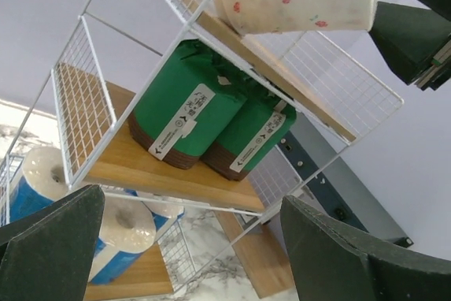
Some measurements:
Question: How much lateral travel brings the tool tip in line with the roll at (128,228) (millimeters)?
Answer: 99 to the left

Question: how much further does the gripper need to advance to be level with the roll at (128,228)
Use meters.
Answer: 0.135

